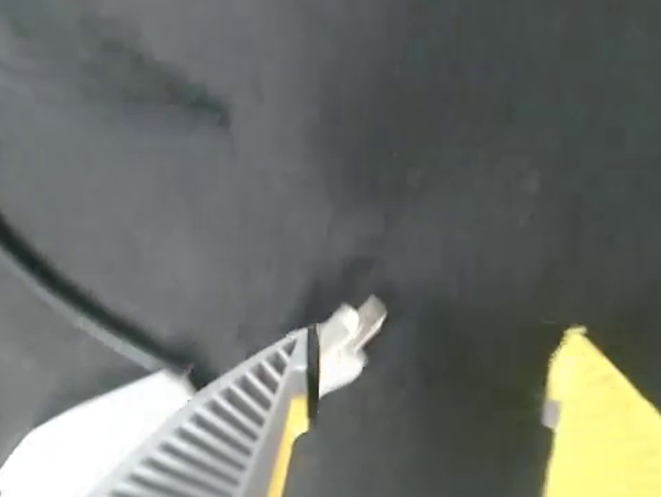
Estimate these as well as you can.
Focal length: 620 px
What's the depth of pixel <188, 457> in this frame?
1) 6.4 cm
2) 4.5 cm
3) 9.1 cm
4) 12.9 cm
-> 3) 9.1 cm
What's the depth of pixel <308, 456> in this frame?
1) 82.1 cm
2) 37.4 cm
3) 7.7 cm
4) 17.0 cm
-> 4) 17.0 cm
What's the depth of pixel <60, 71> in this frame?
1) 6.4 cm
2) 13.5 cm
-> 2) 13.5 cm
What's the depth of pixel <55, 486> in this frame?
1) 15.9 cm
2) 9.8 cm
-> 1) 15.9 cm
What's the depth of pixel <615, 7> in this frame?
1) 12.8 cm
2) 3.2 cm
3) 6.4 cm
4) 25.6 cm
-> 1) 12.8 cm
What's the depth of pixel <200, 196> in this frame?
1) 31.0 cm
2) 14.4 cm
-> 2) 14.4 cm
